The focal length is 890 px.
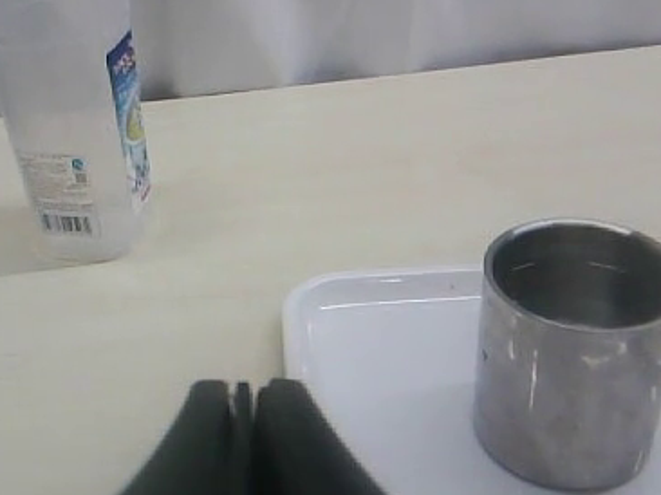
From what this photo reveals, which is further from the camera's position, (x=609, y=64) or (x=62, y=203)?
(x=609, y=64)

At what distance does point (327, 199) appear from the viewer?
0.541 metres

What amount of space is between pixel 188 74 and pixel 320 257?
0.248m

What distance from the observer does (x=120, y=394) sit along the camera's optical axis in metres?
0.399

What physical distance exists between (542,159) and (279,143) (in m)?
0.172

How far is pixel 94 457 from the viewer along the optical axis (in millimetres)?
368

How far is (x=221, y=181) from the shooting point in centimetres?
56.3

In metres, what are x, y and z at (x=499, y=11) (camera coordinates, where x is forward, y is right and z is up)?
(0.686, 0.126, 0.178)

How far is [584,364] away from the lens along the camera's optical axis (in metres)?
0.314

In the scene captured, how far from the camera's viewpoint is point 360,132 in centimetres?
61.4

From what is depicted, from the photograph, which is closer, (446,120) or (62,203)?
(62,203)

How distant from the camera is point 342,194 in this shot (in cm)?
54.5

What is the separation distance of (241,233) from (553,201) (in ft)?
0.599

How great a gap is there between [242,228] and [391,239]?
0.086 m

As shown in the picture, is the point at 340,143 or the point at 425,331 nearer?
the point at 425,331

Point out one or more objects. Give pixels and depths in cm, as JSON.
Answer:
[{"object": "blue-white label", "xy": [127, 107], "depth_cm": 45.8}, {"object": "brushed-steel cup", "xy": [580, 353], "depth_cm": 31.2}]

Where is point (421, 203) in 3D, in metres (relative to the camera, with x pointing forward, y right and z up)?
(0.533, 0.054, 0.026)

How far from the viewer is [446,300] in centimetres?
45.0
